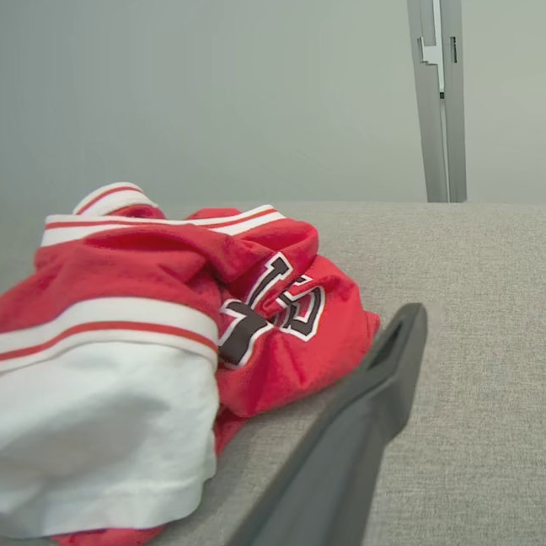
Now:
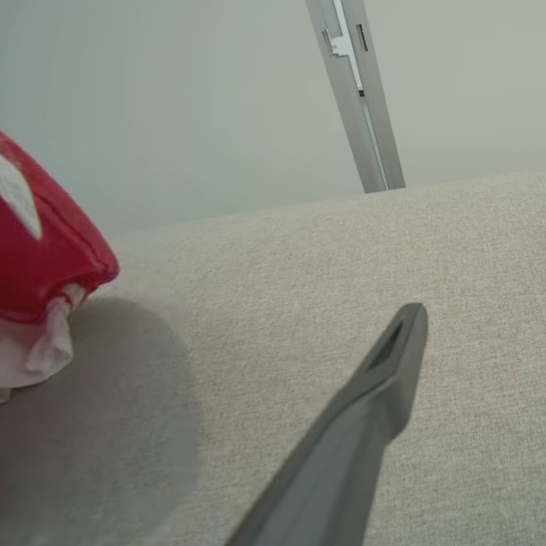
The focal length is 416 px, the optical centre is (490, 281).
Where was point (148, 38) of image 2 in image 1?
[254, 21]
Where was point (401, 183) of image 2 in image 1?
[463, 198]
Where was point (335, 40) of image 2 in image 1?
[428, 48]
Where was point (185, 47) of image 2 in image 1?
[286, 34]
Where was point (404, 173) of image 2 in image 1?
[468, 190]
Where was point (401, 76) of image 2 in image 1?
[483, 91]
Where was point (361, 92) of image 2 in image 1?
[441, 94]
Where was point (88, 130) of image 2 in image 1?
[182, 96]
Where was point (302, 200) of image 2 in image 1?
[366, 194]
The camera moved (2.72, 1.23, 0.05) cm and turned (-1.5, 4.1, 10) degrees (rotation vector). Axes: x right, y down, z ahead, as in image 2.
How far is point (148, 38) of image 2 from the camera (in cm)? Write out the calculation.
Same point in image 1: (254, 21)
Lens distortion: too large to triangulate
Estimated depth ≈ 57.1 cm
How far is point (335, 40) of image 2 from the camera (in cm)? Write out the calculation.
Same point in image 1: (428, 48)
Lens distortion: small
Corrected for the turn = (428, 48) rotated by (1.5, -4.1, -10) degrees = (354, 47)
Disparity in x = 354 - 335 = 19 px
Pixels from centre = 354 - 490 = -136 px
Depth = (focal length · move right - pixels from centre · move ahead) / disparity = (416 · 2.72 - (-136) · 0.05) / 19 = (1131.52 - (-6.8)) / 19 = 1138.32 / 19 = 59.9 cm
